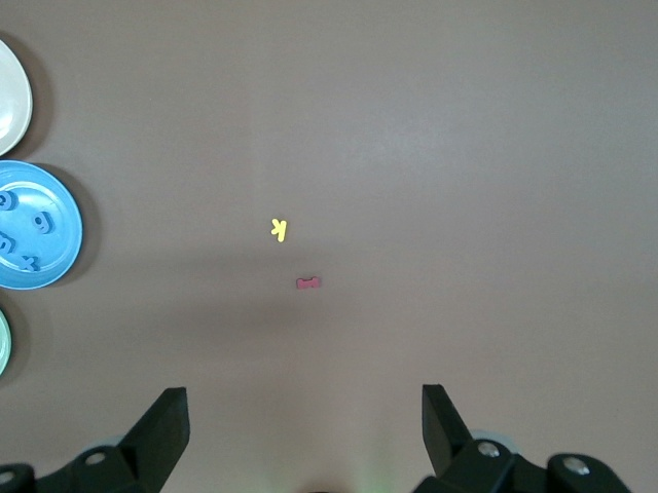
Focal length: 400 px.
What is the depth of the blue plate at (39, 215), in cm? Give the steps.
Real size ≈ 18.2 cm
Opposite edges: (41, 168), (41, 287)
Apparent size = 287 - 168 = 119 px
Depth = focal length * real size / apparent size = 400 * 18.2 / 119 = 61.2 cm
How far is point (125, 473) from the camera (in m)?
0.097
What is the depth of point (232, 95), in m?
0.597
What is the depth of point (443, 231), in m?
0.630
